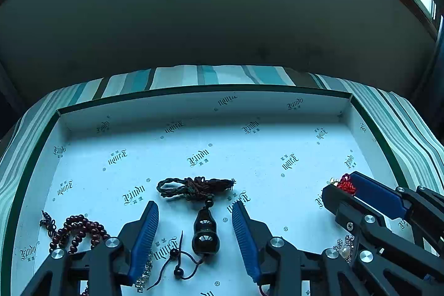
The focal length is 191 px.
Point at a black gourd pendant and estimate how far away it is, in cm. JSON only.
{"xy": [205, 231], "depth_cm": 11.0}
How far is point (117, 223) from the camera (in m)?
0.128
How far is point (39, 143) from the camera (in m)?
0.139
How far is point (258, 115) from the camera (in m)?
0.180
